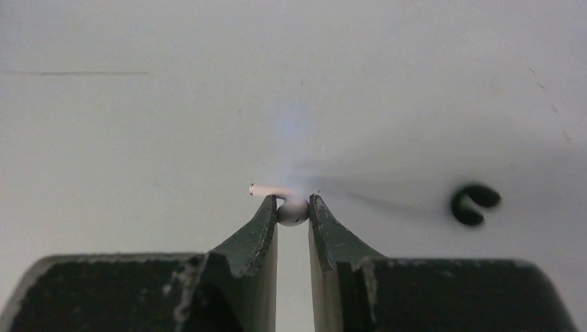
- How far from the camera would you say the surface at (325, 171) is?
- Depth: 16.9 cm.
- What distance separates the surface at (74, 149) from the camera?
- 15.8 cm.
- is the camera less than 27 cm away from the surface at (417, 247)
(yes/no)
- Yes.
